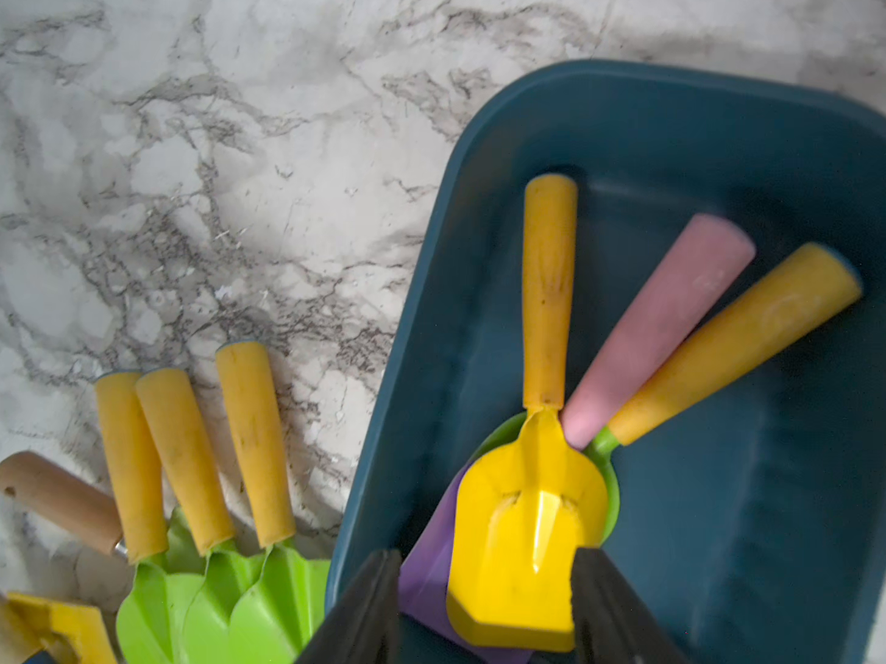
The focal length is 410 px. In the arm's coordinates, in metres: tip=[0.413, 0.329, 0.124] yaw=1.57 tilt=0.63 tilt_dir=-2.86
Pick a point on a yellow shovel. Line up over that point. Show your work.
Yellow shovel: at (526, 538)
Where the gripper would land: (511, 506)
Error right in the picture: about 0.006 m
Error up in the picture: about -0.013 m
Picture right, in the arm's axes = (cos(yaw), sin(yaw)) = (cos(1.57), sin(1.57)) = (0.001, 1.000)
Picture up, in the arm's axes = (-sin(yaw), cos(yaw)) = (-1.000, 0.001)
Move = error right * picture right + error up * picture up = 0.006 * (0.001, 1.000) + (-0.013) * (-1.000, 0.001) = (0.013, 0.006) m
Goal = tip + move = (0.413, 0.329) + (0.013, 0.006) = (0.426, 0.335) m
Length of the move = sqrt(0.013^2 + 0.006^2) = 0.014 m
Lined up before moving (within 0.02 m)? 0.014 < 0.02, so yes
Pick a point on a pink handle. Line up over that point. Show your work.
Pink handle: at (659, 324)
Where the gripper would land: (511, 506)
Error right in the picture: about 0.058 m
Error up in the picture: about 0.067 m
Picture right, in the arm's axes = (cos(yaw), sin(yaw)) = (cos(1.57), sin(1.57)) = (0.001, 1.000)
Picture up, in the arm's axes = (-sin(yaw), cos(yaw)) = (-1.000, 0.001)
Move = error right * picture right + error up * picture up = 0.058 * (0.001, 1.000) + 0.067 * (-1.000, 0.001) = (-0.067, 0.058) m
Goal = tip + move = (0.413, 0.329) + (-0.067, 0.058) = (0.346, 0.387) m
Length of the move = sqrt((-0.067)^2 + 0.058^2) = 0.089 m
Lined up before moving (within 0.02 m)? 0.089 >= 0.02, so no
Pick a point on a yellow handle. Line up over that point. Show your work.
Yellow handle: at (737, 343)
Where the gripper would land: (511, 506)
Error right in the picture: about 0.085 m
Error up in the picture: about 0.060 m
Picture right, in the arm's axes = (cos(yaw), sin(yaw)) = (cos(1.57), sin(1.57)) = (0.001, 1.000)
Picture up, in the arm's axes = (-sin(yaw), cos(yaw)) = (-1.000, 0.001)
Move = error right * picture right + error up * picture up = 0.085 * (0.001, 1.000) + 0.060 * (-1.000, 0.001) = (-0.060, 0.085) m
Goal = tip + move = (0.413, 0.329) + (-0.060, 0.085) = (0.353, 0.414) m
Length of the move = sqrt((-0.060)^2 + 0.085^2) = 0.104 m
Lined up before moving (within 0.02 m)? 0.104 >= 0.02, so no
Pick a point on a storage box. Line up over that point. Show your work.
Storage box: at (837, 489)
Where the gripper would land: (511, 506)
Error right in the picture: about 0.109 m
Error up in the picture: about 0.013 m
Picture right, in the arm's axes = (cos(yaw), sin(yaw)) = (cos(1.57), sin(1.57)) = (0.001, 1.000)
Picture up, in the arm's axes = (-sin(yaw), cos(yaw)) = (-1.000, 0.001)
Move = error right * picture right + error up * picture up = 0.109 * (0.001, 1.000) + 0.013 * (-1.000, 0.001) = (-0.013, 0.109) m
Goal = tip + move = (0.413, 0.329) + (-0.013, 0.109) = (0.400, 0.438) m
Length of the move = sqrt((-0.013)^2 + 0.109^2) = 0.110 m
Lined up before moving (within 0.02 m)? 0.110 >= 0.02, so no
